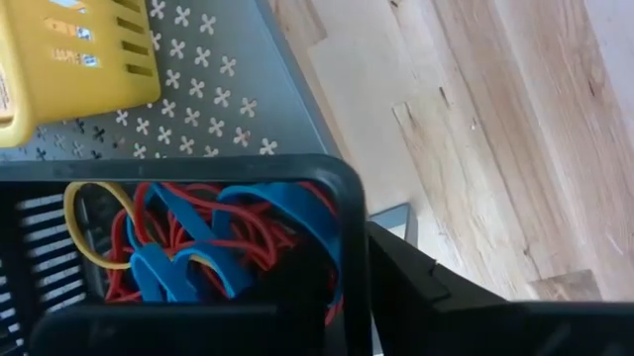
Input: What is the distance that the fingertips are from the yellow basket at (77,63) (inches)?
Output: 3.8in
Input: How far do I shift left or right to line up with the black basket at (41,290) (inches)?
Output: 5.7in to the left
Input: Robot, how far forward along the tool axis is the black basket at (41,290) from your fingertips (inches)?
Output: 1.2in
